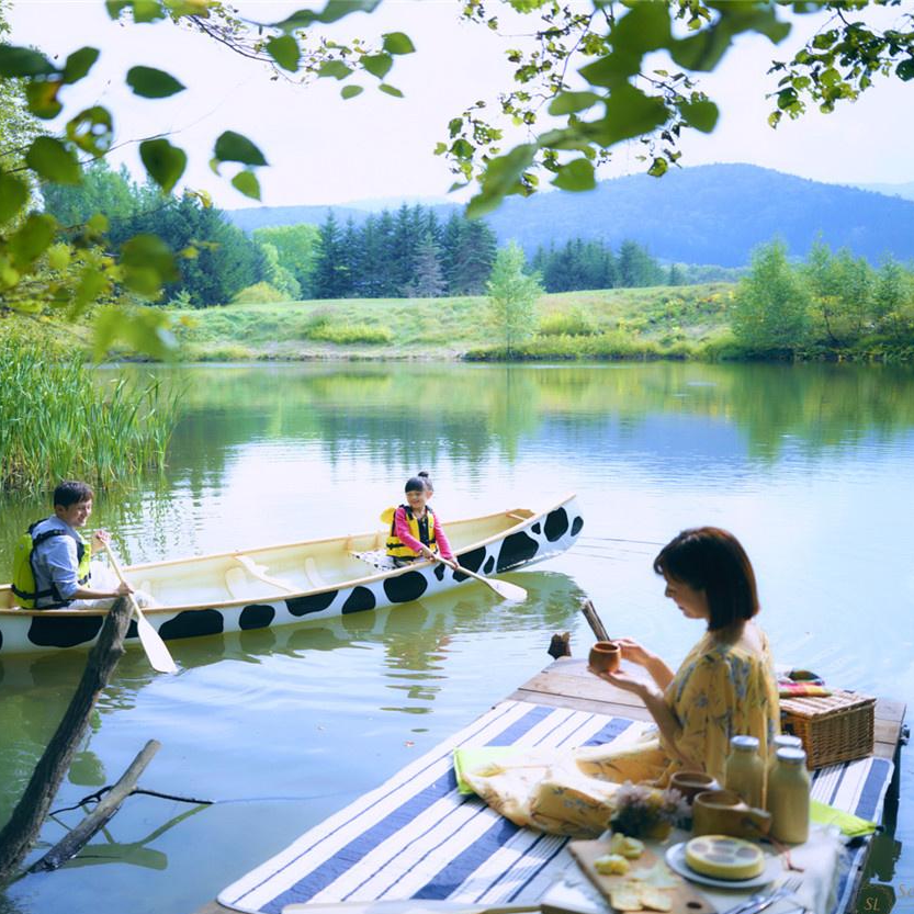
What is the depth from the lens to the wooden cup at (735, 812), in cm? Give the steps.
Opposite edges: (691, 811), (769, 818)
Real size parallel to the image plane: about 19.3 cm
Size in the image = sqrt((769 - 691)^2 + (818 - 811)^2) = 78 px
Focal length: about 1050 px
Depth = focal length * real size / size in the image = 1050 * 19.3 / 78 = 259.8 cm
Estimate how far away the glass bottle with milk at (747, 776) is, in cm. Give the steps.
Opposite edges: (749, 735), (747, 804)
Real size parallel to the image plane: about 17.3 cm
Size in the image = sqrt((749 - 747)^2 + (804 - 735)^2) = 69 px
Depth = focal length * real size / size in the image = 1050 * 17.3 / 69 = 263.3 cm
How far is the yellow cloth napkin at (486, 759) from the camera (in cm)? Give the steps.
Opposite edges: (452, 752), (521, 752)
Real size parallel to the image plane: about 25.2 cm
Size in the image = 521 - 452 = 69 px
Depth = focal length * real size / size in the image = 1050 * 25.2 / 69 = 383.5 cm
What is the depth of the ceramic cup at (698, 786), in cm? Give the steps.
Opposite edges: (668, 787), (721, 787)
Real size parallel to the image plane: about 13.6 cm
Size in the image = 721 - 668 = 53 px
Depth = focal length * real size / size in the image = 1050 * 13.6 / 53 = 269.4 cm
